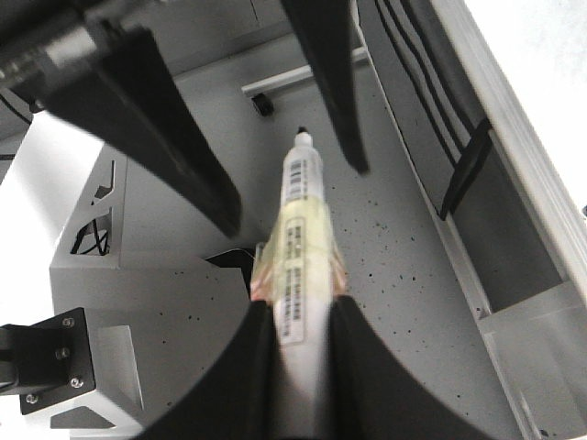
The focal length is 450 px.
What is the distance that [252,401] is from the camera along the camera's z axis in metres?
0.07

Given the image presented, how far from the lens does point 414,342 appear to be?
1.03 metres

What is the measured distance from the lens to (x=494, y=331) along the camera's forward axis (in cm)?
59.1

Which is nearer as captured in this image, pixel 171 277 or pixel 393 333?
pixel 171 277

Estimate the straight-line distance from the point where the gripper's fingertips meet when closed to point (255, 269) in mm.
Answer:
26

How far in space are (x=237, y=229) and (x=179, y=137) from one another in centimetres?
3.6

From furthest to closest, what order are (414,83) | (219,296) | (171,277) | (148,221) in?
(148,221)
(219,296)
(171,277)
(414,83)

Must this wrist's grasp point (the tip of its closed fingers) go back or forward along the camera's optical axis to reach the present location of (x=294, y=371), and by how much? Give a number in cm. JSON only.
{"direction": "back", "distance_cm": 2.4}

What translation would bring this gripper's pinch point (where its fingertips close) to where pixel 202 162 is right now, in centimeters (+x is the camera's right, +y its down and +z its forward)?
(-3.2, -4.7, 2.9)

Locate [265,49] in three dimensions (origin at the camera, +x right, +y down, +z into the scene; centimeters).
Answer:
(-9.7, -49.0, 137.5)

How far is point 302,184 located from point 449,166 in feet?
1.40

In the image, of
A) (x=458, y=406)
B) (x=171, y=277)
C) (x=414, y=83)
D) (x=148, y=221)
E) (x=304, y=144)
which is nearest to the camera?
(x=304, y=144)

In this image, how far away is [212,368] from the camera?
3.27 inches

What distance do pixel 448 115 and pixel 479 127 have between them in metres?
0.07

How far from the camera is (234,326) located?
2.734ft

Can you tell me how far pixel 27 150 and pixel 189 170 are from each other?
445 mm

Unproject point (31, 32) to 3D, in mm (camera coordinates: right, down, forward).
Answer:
(-67, -45, 114)

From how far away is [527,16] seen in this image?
27.8 cm

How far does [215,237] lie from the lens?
1201mm

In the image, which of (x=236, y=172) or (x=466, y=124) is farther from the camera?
(x=236, y=172)

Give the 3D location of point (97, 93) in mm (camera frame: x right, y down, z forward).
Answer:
(-51, -30, 116)

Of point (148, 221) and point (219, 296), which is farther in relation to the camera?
point (148, 221)

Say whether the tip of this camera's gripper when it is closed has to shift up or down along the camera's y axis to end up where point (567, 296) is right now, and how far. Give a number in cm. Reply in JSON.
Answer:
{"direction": "down", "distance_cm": 3.7}

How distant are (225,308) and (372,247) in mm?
439

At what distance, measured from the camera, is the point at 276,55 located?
135.9 cm

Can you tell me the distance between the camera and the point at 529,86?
0.916 ft

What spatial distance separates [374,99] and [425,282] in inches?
20.45
